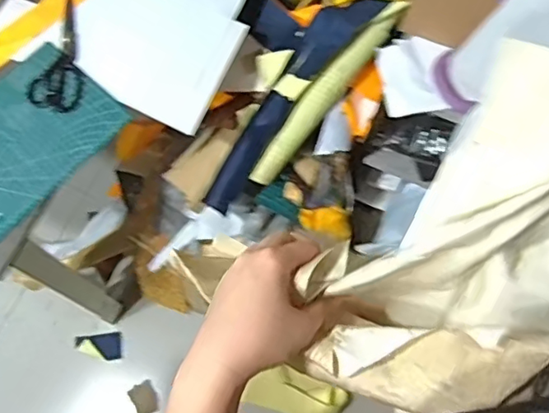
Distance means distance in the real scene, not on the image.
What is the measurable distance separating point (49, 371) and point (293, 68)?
103.9 centimetres

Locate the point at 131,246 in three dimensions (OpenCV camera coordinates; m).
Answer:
(-0.307, 0.085, 1.199)

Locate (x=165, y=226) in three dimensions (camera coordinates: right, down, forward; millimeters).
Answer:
(-219, 38, 1117)

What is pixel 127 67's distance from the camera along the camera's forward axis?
904 millimetres

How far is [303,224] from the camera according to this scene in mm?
1061

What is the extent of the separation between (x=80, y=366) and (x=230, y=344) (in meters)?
1.264

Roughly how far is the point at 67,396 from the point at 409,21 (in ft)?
4.094

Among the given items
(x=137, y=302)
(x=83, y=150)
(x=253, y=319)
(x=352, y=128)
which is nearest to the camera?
(x=253, y=319)

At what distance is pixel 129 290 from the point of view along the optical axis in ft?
4.761

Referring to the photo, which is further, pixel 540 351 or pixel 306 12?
pixel 306 12

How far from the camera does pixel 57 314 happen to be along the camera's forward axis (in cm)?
151.0

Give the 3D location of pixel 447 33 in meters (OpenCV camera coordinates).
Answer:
(0.247, -0.249, 0.808)

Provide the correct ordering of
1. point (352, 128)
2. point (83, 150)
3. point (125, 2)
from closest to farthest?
point (83, 150) → point (125, 2) → point (352, 128)

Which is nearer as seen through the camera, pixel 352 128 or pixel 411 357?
pixel 411 357

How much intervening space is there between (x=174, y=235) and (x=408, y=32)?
1.900 feet

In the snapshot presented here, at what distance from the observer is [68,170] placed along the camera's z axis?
0.829 metres

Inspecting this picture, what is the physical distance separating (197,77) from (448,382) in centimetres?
65.8

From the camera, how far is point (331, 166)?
3.448 ft

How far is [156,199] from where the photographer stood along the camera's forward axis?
111.3 centimetres

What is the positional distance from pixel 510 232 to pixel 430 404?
0.153 m

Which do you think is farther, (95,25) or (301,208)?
(301,208)

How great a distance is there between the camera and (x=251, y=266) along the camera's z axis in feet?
1.398

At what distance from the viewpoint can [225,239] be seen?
645 mm
